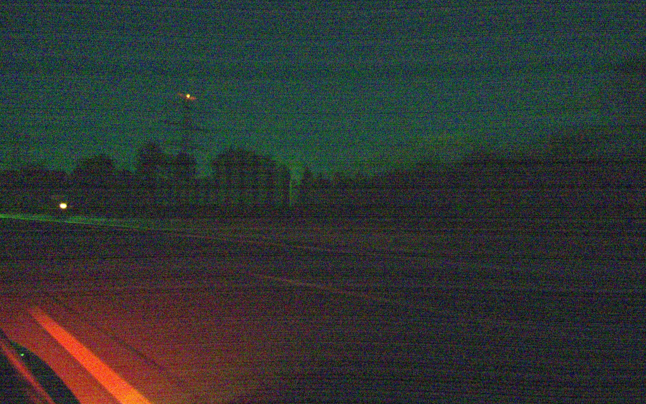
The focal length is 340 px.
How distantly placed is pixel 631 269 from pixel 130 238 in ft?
54.5

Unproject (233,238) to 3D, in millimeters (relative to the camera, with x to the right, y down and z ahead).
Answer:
(-3706, 1453, 14053)

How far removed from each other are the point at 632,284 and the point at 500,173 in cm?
2602

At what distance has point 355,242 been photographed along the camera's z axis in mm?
11077

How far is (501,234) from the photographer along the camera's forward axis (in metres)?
8.49

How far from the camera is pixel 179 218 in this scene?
1884cm

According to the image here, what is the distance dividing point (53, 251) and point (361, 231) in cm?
1017

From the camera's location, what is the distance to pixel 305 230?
12.7 metres

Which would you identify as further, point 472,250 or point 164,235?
point 164,235

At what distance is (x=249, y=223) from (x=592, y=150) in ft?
85.4

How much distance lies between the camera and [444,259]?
820 cm

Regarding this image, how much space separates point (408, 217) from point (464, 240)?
1832 millimetres

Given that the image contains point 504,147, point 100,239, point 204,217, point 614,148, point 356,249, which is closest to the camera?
point 356,249

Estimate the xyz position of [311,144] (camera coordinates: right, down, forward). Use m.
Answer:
(-1.36, -6.65, 40.36)

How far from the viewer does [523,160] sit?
27.5 m

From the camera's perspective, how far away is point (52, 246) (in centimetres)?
1246

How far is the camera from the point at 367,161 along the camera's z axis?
3635 centimetres

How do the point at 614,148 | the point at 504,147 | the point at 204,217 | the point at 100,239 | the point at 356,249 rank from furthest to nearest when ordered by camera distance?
1. the point at 504,147
2. the point at 614,148
3. the point at 204,217
4. the point at 100,239
5. the point at 356,249

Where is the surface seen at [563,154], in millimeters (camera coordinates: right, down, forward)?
(19043, -3678, 27524)

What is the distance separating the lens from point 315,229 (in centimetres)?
1238

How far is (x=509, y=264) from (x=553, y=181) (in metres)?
24.9

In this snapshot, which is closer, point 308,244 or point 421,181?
point 308,244

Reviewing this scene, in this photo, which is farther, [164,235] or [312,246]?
[164,235]
